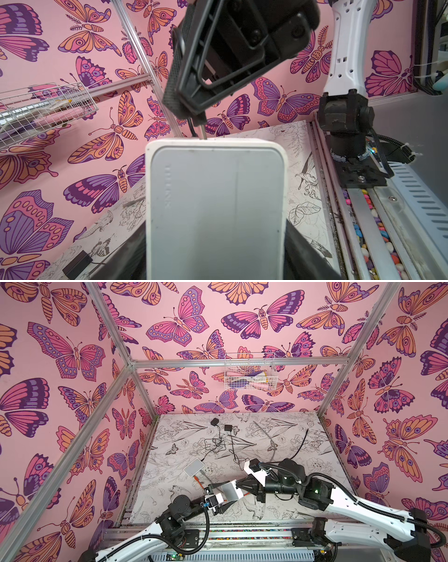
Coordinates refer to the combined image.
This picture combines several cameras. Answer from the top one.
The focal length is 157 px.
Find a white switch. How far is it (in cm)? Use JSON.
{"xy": [216, 206], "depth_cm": 7.6}
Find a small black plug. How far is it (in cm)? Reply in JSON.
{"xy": [202, 126], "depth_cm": 8.8}
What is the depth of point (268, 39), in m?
0.105
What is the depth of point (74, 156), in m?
0.562
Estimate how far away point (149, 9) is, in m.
0.736
